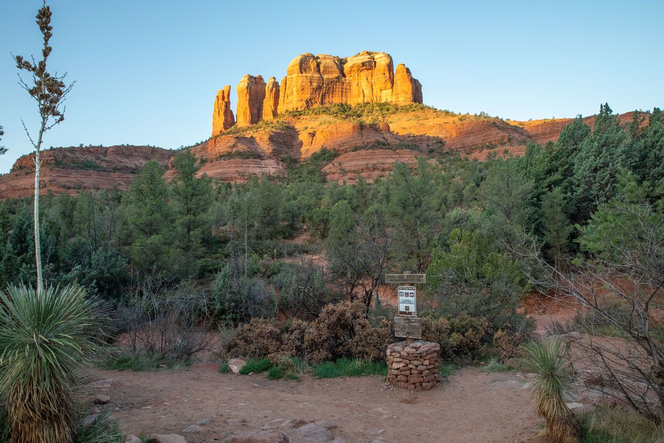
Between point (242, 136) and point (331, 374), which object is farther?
point (242, 136)

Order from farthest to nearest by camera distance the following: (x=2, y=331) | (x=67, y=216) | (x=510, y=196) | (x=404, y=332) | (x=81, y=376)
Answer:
(x=67, y=216) > (x=510, y=196) > (x=404, y=332) > (x=81, y=376) > (x=2, y=331)

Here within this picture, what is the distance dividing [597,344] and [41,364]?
5.74 m

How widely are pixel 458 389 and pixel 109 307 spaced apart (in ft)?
31.0

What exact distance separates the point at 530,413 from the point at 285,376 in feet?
14.1

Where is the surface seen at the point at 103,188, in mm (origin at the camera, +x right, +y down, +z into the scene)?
(-35121, -5101, 59844)

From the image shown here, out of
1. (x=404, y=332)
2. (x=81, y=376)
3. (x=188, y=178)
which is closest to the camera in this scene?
(x=81, y=376)

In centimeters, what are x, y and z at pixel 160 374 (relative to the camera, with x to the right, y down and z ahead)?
(-344, 308, 783)

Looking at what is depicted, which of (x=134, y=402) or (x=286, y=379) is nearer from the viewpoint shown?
(x=134, y=402)

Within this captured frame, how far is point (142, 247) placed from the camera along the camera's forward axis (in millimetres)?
15586

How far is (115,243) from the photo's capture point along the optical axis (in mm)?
17219

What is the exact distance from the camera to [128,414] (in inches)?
209

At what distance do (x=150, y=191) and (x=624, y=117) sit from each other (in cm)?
6028

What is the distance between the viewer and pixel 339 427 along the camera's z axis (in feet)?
17.2

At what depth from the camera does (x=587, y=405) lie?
16.8 ft

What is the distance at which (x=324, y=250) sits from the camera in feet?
62.0

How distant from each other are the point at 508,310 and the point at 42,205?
36720 millimetres

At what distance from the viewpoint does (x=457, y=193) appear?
32156mm

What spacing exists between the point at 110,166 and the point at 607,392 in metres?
80.7

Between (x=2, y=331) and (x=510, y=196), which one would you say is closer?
(x=2, y=331)

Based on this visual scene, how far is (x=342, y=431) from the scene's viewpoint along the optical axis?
5125 mm

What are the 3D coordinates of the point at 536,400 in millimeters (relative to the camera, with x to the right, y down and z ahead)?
(2466, 2167, 4707)

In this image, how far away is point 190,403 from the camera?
5957 millimetres
